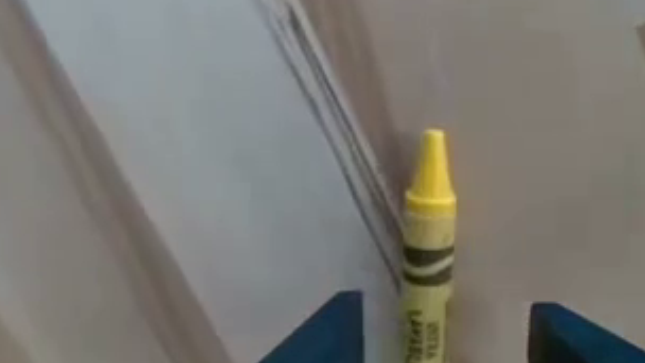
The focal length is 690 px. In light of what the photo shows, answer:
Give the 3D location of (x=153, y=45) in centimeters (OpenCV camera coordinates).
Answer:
(-2.8, -2.2, 11.9)

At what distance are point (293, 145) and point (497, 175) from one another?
0.112 feet

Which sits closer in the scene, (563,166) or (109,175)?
(563,166)

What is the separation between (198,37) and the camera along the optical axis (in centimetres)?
11.6

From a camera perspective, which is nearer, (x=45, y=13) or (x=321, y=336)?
(x=321, y=336)

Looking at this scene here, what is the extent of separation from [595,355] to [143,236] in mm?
84

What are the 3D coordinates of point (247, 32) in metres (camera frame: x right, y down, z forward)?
(-0.012, -0.024, 0.113)

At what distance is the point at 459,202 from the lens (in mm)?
112

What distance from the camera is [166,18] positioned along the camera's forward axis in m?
0.117

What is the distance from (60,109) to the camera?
0.420 feet

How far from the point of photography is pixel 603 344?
0.084 meters

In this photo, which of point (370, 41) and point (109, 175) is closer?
point (370, 41)

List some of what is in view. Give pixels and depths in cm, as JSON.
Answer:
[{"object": "yellow crayon", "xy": [419, 355], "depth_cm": 11.6}]

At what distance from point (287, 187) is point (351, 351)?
0.040m

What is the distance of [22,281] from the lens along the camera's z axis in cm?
14.4

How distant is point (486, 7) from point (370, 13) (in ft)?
0.058

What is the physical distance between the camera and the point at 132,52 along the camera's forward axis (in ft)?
0.396

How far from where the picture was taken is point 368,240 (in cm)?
11.9
